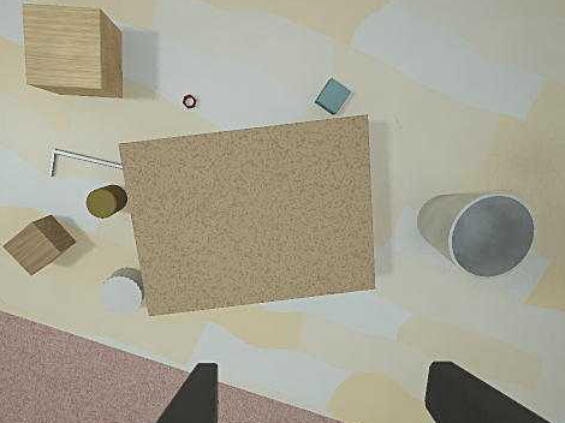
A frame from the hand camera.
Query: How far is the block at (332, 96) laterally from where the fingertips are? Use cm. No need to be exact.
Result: Roughly 8 centimeters to the right for the block at (332, 96).
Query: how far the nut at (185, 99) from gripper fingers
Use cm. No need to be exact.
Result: That's about 33 centimeters.
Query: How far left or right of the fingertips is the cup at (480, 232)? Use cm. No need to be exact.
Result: My estimate is 24 centimeters to the right.
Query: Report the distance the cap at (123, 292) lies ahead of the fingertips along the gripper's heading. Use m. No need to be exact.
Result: Still 0.27 meters.
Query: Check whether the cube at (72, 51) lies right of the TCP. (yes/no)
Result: no
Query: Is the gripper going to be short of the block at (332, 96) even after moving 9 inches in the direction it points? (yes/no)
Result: yes
